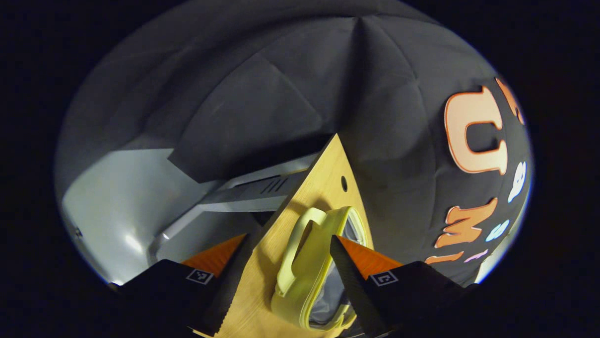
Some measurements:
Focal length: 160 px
If I'm looking through this camera, how far away is the surface at (396, 263)? Use mm. Just the number. Answer: 78
Quick one: depth of the surface at (352, 175)? Use mm. Just the number. Answer: 612
I'd like to know the distance between the surface at (232, 142) and the surface at (396, 263). Use mm. Just the number. Answer: 686
What is the depth value of the surface at (185, 133)? Use mm. Just the number. Answer: 545
Check whether the distance from the camera to the surface at (232, 142) exceeds 1000 millimetres. Answer: nope
does the surface at (404, 239) sit closer to the lens than the surface at (244, 104) does Answer: nope
Estimate the distance between the camera and the surface at (402, 172). Use mm. Just the number. Answer: 519
